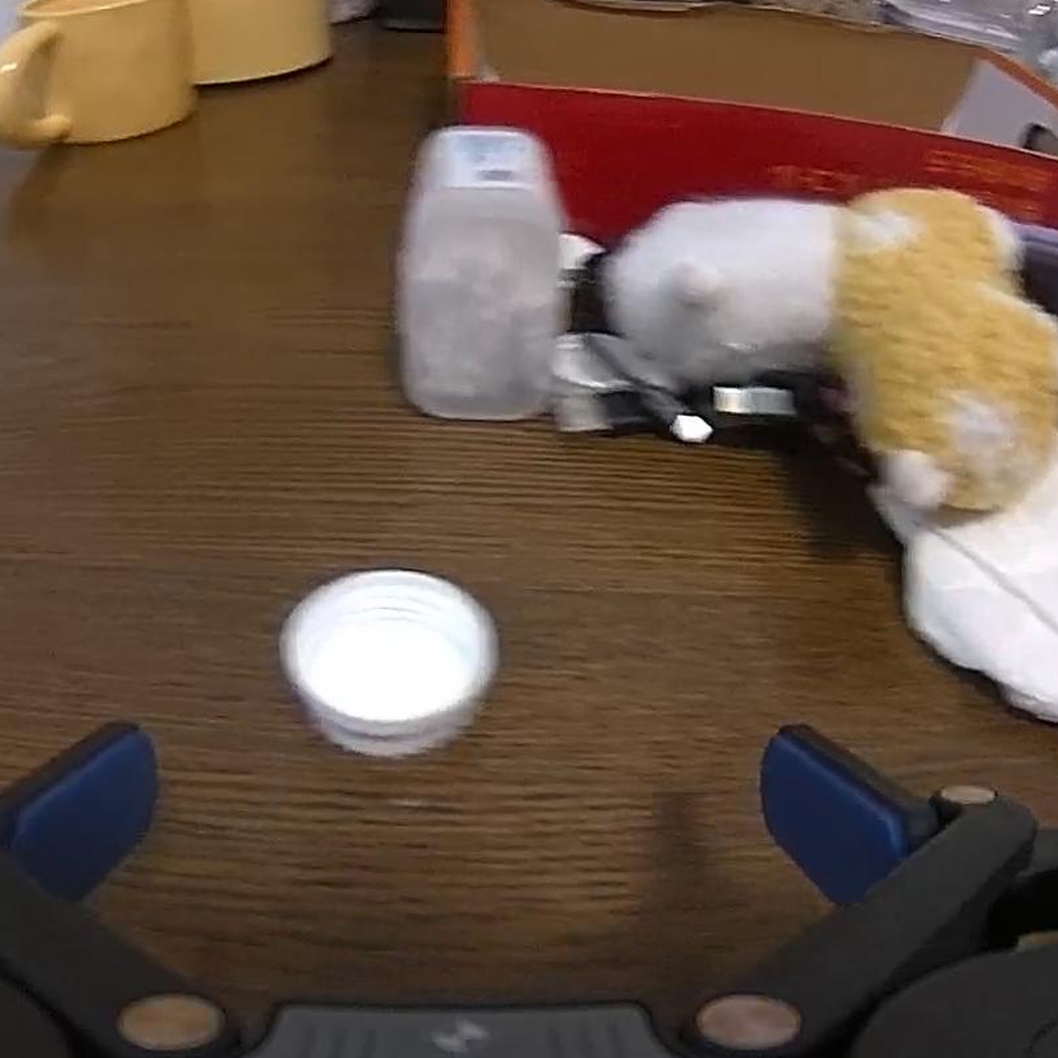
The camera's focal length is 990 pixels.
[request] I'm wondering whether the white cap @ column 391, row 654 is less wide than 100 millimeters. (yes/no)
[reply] Yes
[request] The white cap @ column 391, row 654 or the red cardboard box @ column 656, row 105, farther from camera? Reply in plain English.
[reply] Comparing the red cardboard box @ column 656, row 105 and the white cap @ column 391, row 654, the more distant object is the red cardboard box.
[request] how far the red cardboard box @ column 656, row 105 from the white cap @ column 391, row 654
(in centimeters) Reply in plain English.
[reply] Straight-line distance, the red cardboard box @ column 656, row 105 to the white cap @ column 391, row 654: 22.7 centimeters.
